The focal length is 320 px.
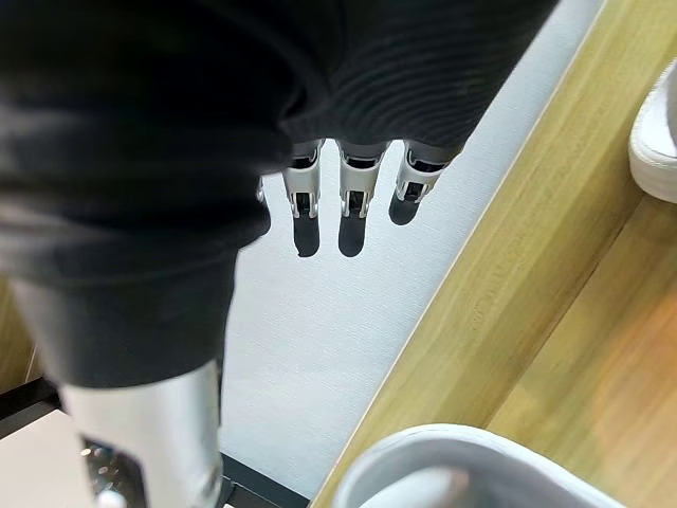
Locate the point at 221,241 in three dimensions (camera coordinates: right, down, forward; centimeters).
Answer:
(-1.7, -0.4, 5.1)

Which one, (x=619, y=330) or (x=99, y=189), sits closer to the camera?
(x=99, y=189)

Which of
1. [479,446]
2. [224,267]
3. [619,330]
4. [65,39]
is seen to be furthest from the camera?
[619,330]

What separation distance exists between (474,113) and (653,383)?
13.4 centimetres

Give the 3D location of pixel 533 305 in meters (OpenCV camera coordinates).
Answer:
(0.126, 0.024, 0.199)

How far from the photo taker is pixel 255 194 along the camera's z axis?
5.5 cm

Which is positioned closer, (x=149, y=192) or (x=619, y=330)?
(x=149, y=192)

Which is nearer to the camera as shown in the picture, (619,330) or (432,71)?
(432,71)

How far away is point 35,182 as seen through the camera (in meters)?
0.040

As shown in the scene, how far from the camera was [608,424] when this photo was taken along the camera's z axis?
0.133 meters

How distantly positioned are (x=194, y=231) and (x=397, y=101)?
0.045m

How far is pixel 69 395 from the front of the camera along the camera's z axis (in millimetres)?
52

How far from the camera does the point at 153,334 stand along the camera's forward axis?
0.050 m

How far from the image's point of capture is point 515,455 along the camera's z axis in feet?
0.313

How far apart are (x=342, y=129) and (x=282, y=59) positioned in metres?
0.027

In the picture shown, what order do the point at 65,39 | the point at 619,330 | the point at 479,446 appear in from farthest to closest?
the point at 619,330
the point at 479,446
the point at 65,39

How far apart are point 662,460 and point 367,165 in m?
0.145

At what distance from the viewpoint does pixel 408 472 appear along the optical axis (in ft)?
0.405

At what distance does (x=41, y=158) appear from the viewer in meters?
0.038

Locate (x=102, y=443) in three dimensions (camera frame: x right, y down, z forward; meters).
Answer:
(-0.039, 0.030, 0.055)

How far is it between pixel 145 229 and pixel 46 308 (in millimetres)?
19

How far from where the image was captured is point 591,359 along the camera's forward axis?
0.514 ft

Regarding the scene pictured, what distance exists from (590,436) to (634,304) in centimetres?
6.4
